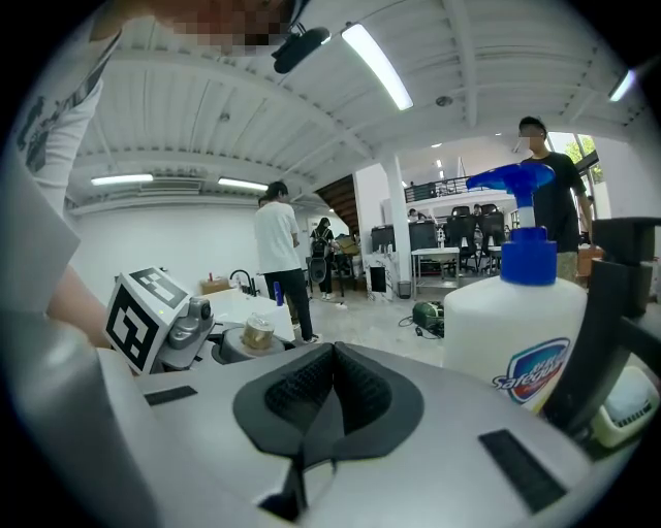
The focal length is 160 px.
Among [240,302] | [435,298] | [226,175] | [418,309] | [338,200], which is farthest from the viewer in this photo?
[338,200]

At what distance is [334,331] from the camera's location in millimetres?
1997

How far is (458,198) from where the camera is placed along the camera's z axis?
5.998m

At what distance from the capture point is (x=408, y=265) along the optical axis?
2769 millimetres

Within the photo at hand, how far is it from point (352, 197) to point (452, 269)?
3.194 metres

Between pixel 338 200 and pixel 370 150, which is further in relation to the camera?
pixel 338 200

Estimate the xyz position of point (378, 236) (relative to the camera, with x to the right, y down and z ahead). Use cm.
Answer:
(98.2, -62.7, 325.9)

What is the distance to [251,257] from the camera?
14.933ft

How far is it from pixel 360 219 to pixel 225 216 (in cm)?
380.9

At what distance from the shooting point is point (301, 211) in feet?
18.213

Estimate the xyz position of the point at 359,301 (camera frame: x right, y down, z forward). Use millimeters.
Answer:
(514, 684, 2903)

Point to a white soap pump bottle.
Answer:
[527, 340]

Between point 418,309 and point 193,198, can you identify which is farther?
point 193,198

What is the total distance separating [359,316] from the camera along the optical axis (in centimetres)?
232.8

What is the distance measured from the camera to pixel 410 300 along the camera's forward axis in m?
2.560

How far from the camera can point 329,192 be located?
4.435 meters

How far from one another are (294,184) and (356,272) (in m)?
3.017

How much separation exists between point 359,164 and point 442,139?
67.57 inches
